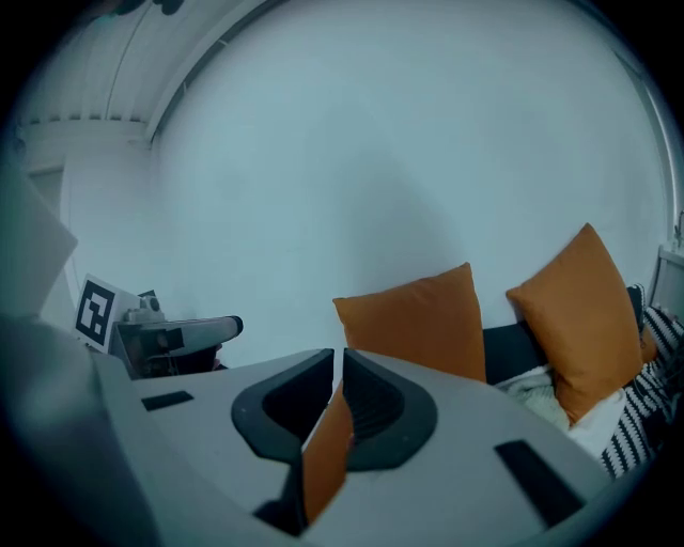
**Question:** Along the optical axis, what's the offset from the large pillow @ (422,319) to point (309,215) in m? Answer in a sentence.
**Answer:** Point (309,215) sits deeper in the scene than the large pillow @ (422,319), by 0.172 m.

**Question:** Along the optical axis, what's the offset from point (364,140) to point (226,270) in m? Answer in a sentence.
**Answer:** Point (226,270) sits deeper in the scene than point (364,140), by 0.386 m.

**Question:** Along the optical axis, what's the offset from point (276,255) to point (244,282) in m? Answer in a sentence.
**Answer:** Point (244,282) sits deeper in the scene than point (276,255), by 0.118 m.

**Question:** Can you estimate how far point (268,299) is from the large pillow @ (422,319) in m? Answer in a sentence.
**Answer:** The distance from the large pillow @ (422,319) to point (268,299) is 0.643 m.

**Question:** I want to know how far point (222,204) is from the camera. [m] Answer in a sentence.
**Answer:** In camera coordinates, point (222,204) has a depth of 0.680 m.

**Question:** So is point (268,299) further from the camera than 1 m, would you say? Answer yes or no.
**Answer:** no

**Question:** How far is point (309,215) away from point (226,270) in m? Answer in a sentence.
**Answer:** Between point (309,215) and point (226,270), the distance is 0.612 m.

